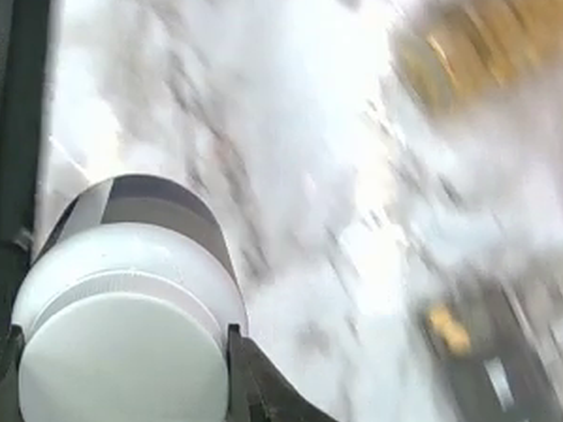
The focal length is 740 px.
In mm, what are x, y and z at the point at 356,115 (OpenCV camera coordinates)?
(35, -46, 378)

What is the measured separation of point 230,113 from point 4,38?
131mm

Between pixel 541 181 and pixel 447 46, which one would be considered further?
pixel 541 181

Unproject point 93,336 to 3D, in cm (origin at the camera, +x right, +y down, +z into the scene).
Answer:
(-3.3, 2.2, 12.7)

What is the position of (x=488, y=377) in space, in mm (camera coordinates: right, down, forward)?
(87, 72, 330)

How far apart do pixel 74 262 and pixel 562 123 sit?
0.979 feet

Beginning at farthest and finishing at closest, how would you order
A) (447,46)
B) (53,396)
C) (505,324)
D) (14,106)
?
(14,106) → (505,324) → (447,46) → (53,396)

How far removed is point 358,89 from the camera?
381 millimetres

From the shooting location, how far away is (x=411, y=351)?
1.161 ft

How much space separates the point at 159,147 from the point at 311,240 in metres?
0.09

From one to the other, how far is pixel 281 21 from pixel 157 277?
275 millimetres

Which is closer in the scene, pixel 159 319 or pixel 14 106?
pixel 159 319

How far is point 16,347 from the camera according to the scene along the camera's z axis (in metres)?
0.13

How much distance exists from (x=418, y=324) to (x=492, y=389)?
0.146ft

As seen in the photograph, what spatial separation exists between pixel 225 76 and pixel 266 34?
3.0 cm

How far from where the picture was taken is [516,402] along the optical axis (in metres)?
0.33

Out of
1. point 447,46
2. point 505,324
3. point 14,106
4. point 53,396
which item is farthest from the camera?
point 14,106

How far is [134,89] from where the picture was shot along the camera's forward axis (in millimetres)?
381

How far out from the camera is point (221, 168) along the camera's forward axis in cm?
37.2

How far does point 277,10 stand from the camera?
0.39m

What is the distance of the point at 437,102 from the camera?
1.171ft

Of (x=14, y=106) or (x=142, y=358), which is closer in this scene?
(x=142, y=358)

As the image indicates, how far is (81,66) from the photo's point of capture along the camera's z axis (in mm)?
384
